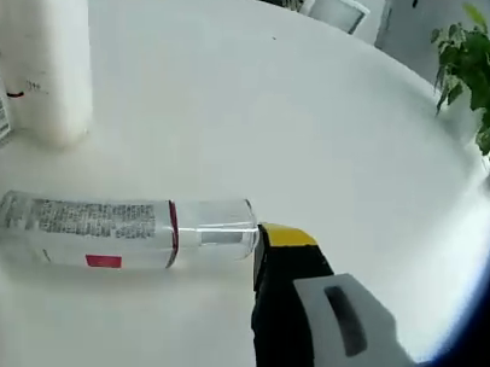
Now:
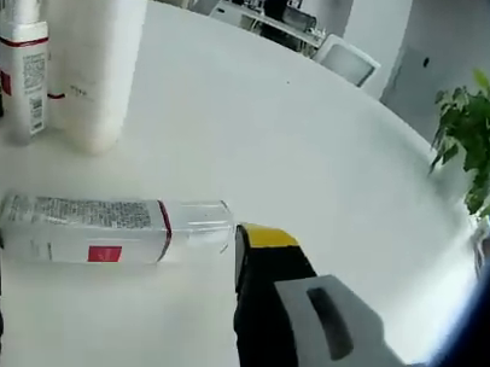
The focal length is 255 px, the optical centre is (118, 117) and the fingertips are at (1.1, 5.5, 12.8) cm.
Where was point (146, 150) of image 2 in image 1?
[121, 135]
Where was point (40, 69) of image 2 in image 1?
out of view
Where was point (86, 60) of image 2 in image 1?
[31, 52]
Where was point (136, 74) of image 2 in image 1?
[96, 56]
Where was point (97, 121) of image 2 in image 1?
[56, 113]
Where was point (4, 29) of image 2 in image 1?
out of view
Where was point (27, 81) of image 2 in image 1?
out of view
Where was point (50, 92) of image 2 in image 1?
[9, 91]
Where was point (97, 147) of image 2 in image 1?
[62, 141]
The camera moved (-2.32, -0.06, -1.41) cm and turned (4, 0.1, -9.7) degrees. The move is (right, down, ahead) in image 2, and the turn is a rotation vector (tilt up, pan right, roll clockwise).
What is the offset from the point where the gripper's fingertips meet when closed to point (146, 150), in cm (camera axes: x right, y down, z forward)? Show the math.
Same point in image 1: (121, 135)
Lens distortion: small
Without the rotation = (121, 135) rotated by (-4, -0.1, 9.7) degrees = (116, 153)
Parallax in x = 116 - 146 = -30 px
Pixels from centre = 116 - 118 = -2 px
Depth = (focal length * move right - pixels from centre * move ahead) / parallax = (255 * (-2.32) - (-2) * (-1.41)) / (-30) = (-591.6 - 2.82) / (-30) = -594.42 / (-30) = 19.8 cm
Right of the camera = (x - centre x) * depth / focal length = (146 - 118) * 19.8 / 255 = 2.2 cm
Down from the camera = (y - centre y) * depth / focal length = (150 - 117) * 19.8 / 255 = 2.6 cm
Offset = (right, down, depth) - fingertips = (2.2, 2.6, 19.8) - (1.1, 5.5, 12.8) = (1.1, -2.9, 7.0) cm
Between the fingers? no
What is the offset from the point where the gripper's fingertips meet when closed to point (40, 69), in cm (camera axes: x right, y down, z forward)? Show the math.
Same point in image 1: out of view, so can't triangulate
Estimated depth: about 16.1 cm
Right of the camera: about -5.1 cm
Down from the camera: about -3.2 cm
Offset = (right, down, depth) - fingertips = (-5.1, -3.2, 16.1) - (1.1, 5.5, 12.8) = (-6.2, -8.7, 3.3) cm
Between the fingers? no
